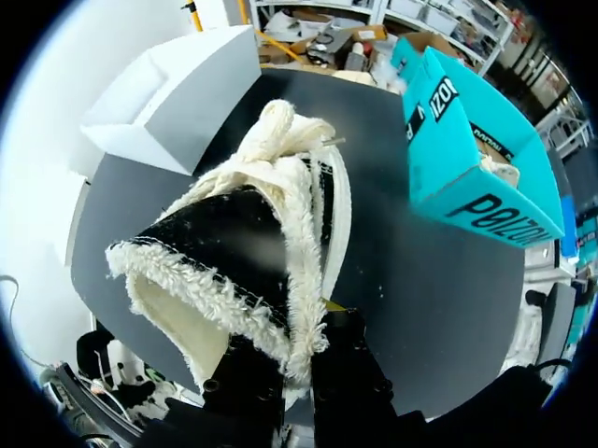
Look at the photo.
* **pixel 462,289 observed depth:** 236 millimeters
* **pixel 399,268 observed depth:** 251 millimeters
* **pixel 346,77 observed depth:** 1030 millimeters
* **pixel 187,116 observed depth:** 226 millimeters
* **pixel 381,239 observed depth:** 263 millimeters
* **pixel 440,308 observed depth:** 231 millimeters
